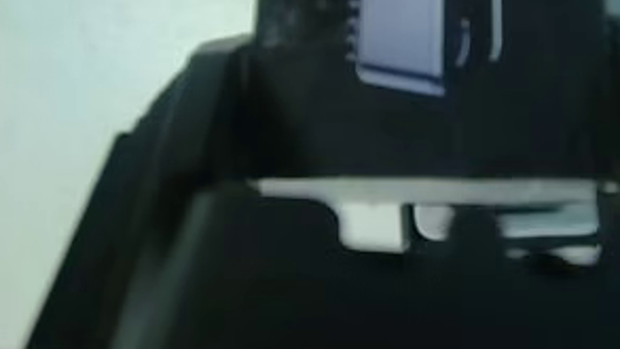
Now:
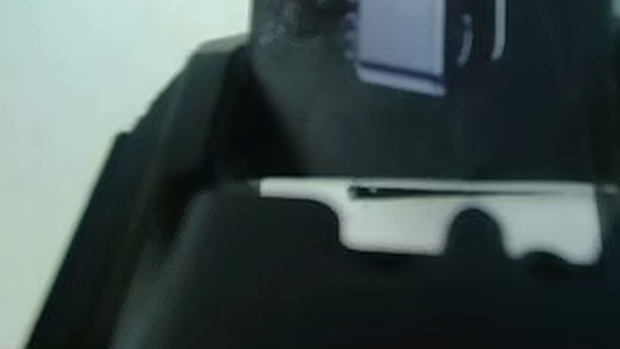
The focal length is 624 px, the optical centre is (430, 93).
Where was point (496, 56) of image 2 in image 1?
moved
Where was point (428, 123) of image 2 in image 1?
moved
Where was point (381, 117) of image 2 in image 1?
moved
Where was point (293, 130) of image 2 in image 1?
moved
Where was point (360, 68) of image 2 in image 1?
moved
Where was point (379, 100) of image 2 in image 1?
moved
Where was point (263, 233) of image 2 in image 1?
on the gripper
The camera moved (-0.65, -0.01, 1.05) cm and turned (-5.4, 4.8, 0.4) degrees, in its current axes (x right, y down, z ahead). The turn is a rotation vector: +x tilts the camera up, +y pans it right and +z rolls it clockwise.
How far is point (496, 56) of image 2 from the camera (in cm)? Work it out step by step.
In image 1: it moved, so can't triangulate
Estimated depth ≈ 9.9 cm
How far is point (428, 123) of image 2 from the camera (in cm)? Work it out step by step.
In image 1: it moved, so can't triangulate
Estimated depth ≈ 9.8 cm
